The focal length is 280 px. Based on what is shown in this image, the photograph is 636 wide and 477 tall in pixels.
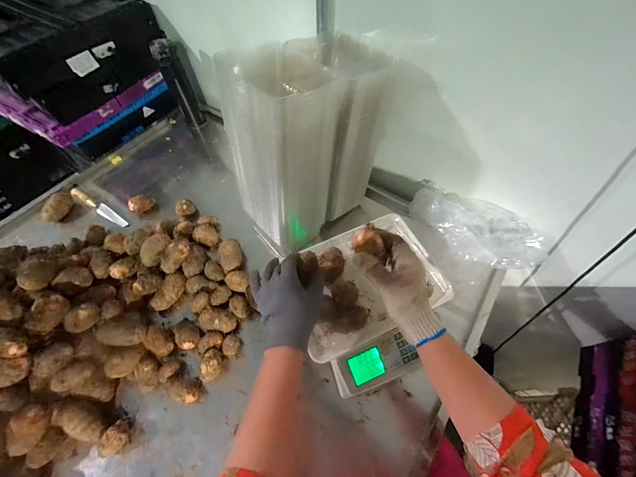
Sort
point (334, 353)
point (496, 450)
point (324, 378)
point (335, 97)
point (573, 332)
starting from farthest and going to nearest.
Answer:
point (573, 332) > point (324, 378) > point (334, 353) > point (335, 97) > point (496, 450)

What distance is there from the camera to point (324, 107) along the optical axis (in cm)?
41.0

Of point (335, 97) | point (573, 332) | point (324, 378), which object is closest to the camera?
point (335, 97)

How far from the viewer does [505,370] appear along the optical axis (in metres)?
1.11

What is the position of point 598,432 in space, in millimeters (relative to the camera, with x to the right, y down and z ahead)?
(551, 381, 541)

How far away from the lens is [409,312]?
34.6 cm

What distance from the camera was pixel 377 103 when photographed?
48.8 cm

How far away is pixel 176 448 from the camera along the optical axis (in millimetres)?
466

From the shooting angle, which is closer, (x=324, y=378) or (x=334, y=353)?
(x=334, y=353)

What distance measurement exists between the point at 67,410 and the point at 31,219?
551 mm

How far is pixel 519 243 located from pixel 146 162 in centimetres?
96.4

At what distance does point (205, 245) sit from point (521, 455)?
644mm

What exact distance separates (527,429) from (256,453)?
0.28 m

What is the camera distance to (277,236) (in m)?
0.58

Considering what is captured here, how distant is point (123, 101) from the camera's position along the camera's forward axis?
806 mm

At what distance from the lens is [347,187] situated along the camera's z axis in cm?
62.6

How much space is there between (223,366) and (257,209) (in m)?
0.31

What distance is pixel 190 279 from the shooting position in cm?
58.8

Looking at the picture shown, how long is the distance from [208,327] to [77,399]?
233 millimetres

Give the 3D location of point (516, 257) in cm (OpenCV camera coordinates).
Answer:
(39.6, 3.9, 54.9)

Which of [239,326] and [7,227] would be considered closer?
[239,326]

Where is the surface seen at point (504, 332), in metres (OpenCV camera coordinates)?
(0.652, 0.328, 0.961)

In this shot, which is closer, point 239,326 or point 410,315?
point 410,315
